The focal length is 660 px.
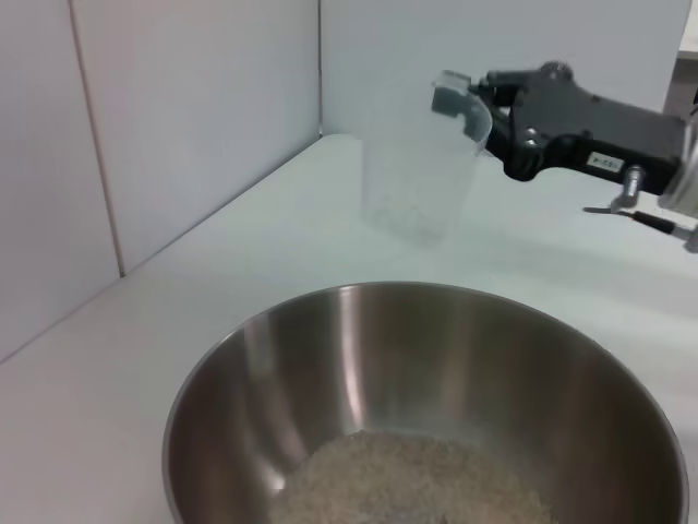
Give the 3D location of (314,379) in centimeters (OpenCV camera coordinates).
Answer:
(-1.6, 6.7, 38.9)

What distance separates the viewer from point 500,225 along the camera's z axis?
2.091 feet

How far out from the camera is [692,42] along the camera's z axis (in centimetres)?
143.0

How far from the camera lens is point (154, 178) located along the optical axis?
0.563 m

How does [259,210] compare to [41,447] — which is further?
[259,210]

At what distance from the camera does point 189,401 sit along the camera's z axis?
310mm

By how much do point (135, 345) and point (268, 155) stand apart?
323 millimetres

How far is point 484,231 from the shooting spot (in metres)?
0.627

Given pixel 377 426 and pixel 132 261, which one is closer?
pixel 377 426

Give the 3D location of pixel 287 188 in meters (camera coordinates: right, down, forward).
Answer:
(-0.058, -0.082, 0.708)

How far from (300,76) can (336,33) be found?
0.076 meters

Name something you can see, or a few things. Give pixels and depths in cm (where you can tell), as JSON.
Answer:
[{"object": "rice", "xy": [414, 480], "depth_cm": 37.2}, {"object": "bowl", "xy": [360, 361], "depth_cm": 40.1}, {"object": "transparent grain cup", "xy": [420, 164]}]

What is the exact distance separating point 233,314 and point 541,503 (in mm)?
262

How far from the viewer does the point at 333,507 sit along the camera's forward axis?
0.358 meters

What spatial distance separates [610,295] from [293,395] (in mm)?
291

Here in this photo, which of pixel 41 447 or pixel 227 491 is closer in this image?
pixel 227 491

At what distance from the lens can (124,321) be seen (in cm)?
50.6

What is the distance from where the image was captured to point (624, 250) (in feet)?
1.956
